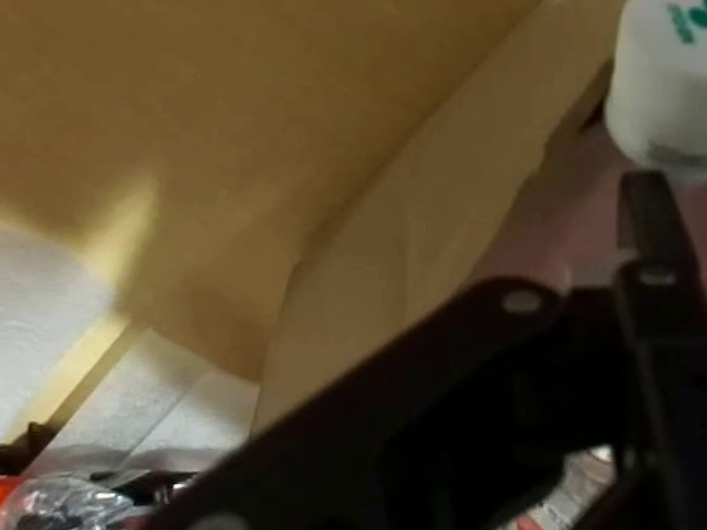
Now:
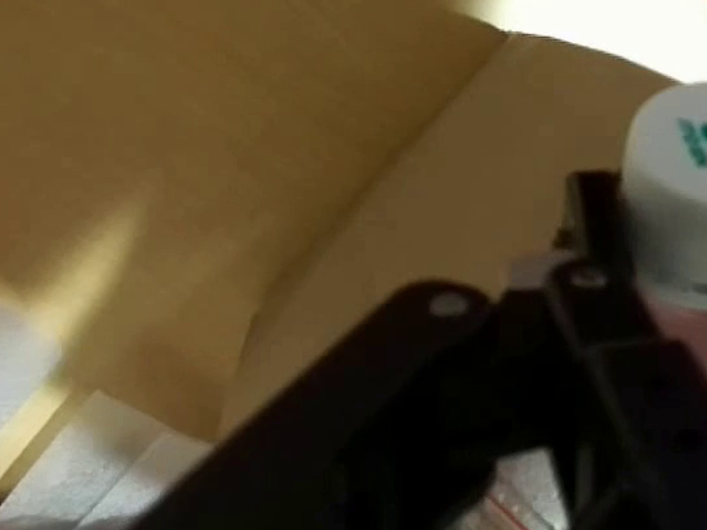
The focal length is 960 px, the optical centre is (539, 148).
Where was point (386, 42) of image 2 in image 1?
[426, 2]
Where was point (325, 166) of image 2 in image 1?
[365, 122]
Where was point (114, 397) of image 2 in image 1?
[164, 336]
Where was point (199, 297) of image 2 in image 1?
[244, 244]
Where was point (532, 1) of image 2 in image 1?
out of view
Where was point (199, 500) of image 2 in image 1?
on the gripper
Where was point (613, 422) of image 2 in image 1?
on the gripper
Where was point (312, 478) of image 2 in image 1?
on the gripper
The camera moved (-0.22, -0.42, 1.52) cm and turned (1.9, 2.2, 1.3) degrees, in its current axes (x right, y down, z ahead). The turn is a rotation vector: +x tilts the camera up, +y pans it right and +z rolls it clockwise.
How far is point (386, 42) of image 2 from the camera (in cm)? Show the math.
In image 1: (426, 2)
Lens distortion: small
Without the rotation = (426, 2) rotated by (-1.9, -2.2, -1.3) degrees = (386, 37)
Parallax in y = 37 − 42 = -5 px, too small to triangulate
Depth by eye ≈ 51.4 cm
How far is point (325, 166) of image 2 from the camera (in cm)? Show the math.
In image 1: (365, 122)
Lens distortion: small
Without the rotation = (365, 122) rotated by (-1.9, -2.2, -1.3) degrees = (327, 158)
Parallax in y = 158 − 166 = -8 px, too small to triangulate
Depth by eye ≈ 52.3 cm
